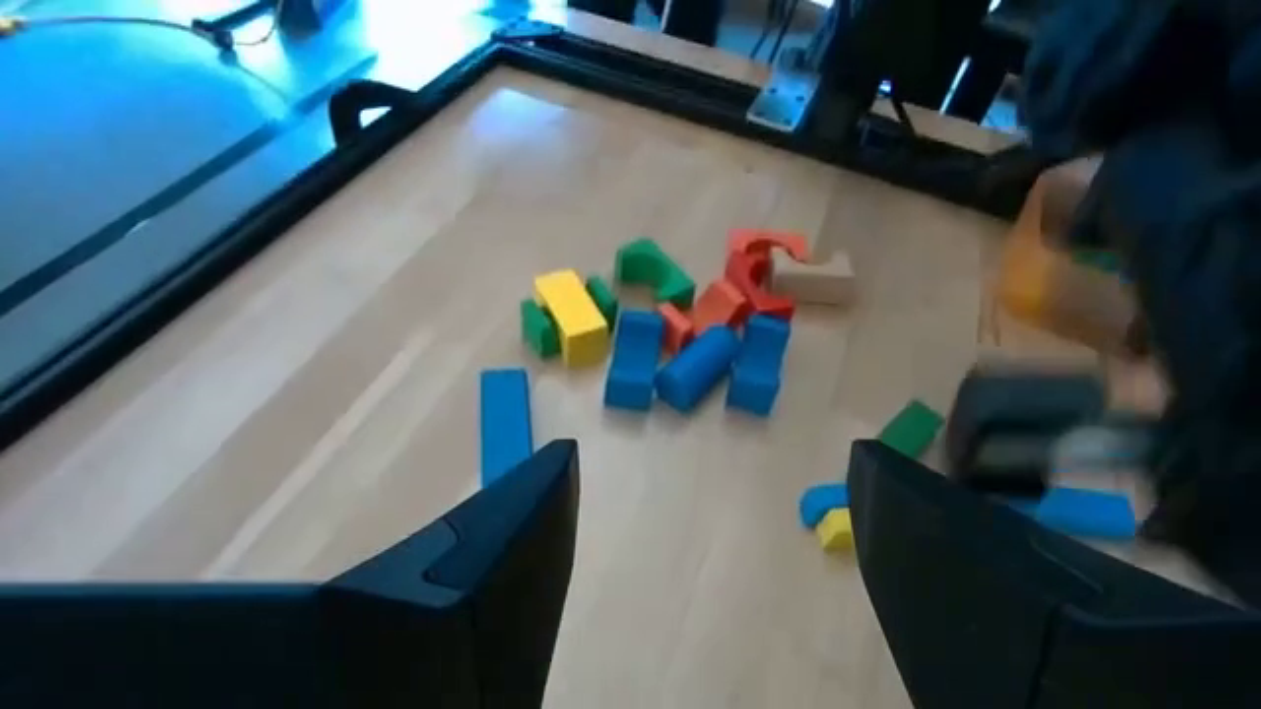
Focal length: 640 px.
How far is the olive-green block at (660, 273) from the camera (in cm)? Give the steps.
Real span: about 6.6 cm
Edge pixels: (617, 252), (695, 291)
Span in pixels = sqrt((695 - 617)^2 + (291 - 252)^2) = 87 px
Depth = focal length * real span / span in pixels = 640 * 6.6 / 87 = 48.6 cm
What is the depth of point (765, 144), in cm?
64.0
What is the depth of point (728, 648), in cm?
32.5
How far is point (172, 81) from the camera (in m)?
2.290
